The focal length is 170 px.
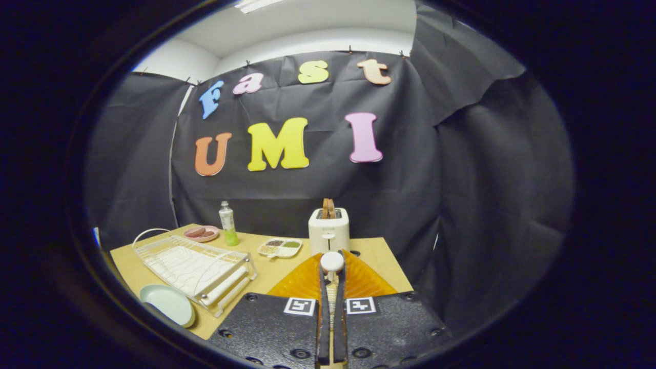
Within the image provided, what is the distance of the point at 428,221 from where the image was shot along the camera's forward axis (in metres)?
0.737

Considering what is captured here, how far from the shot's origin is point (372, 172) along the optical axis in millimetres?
776

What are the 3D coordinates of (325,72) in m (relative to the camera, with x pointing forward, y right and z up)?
(0.755, -0.047, 0.818)

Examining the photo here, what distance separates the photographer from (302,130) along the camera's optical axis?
2.578 ft

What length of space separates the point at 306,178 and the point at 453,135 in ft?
2.448

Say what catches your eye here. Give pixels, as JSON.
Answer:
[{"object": "spoon", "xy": [331, 262]}, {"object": "rack", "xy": [194, 266]}]

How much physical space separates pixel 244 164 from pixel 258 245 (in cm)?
49.0

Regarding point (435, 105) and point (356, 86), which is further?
point (356, 86)

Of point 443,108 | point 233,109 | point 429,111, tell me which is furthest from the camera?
point 233,109

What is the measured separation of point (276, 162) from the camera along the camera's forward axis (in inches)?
31.42

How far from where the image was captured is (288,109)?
78.1 centimetres

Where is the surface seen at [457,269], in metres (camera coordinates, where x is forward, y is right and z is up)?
(0.494, 0.570, -0.421)

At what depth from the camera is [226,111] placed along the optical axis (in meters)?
0.784

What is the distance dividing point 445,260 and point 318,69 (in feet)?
4.705

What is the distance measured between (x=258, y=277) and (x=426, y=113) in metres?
1.080

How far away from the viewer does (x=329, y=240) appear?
0.449m

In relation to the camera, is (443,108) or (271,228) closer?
(443,108)

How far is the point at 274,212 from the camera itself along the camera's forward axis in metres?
0.800
